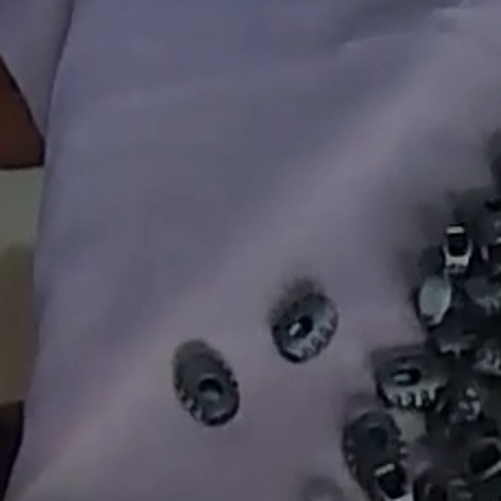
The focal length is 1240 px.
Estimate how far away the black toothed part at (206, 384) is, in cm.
38.2
